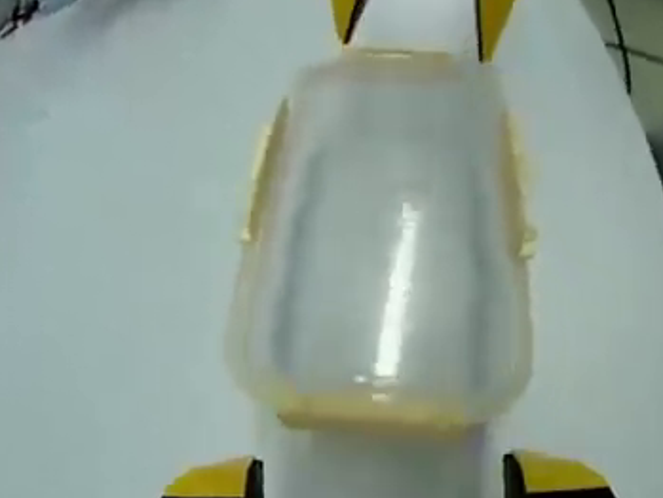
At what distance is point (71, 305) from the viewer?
9.31 inches

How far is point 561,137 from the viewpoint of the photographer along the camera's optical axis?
0.253 metres

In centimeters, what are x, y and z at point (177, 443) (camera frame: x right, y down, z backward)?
(-8.6, 10.2, -18.8)

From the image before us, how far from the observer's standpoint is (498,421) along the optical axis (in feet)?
0.575

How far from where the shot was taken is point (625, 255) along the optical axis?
20.6 centimetres

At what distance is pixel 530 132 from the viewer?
0.258 meters

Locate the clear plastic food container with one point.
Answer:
(382,244)

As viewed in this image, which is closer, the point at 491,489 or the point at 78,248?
the point at 491,489

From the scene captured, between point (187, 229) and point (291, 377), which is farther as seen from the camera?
point (187, 229)

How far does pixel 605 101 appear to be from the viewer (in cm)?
26.9

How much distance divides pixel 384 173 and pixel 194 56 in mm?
242

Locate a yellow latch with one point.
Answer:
(373, 413)

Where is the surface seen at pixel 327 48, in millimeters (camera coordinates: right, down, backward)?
(-8, -176, -324)

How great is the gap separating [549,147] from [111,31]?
0.534 meters

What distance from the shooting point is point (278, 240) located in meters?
0.238

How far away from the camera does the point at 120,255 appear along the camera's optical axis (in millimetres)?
249

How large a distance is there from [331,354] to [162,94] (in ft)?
0.911

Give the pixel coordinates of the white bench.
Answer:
[69,291]

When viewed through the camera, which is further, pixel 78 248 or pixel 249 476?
pixel 78 248

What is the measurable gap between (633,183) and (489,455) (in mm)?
217
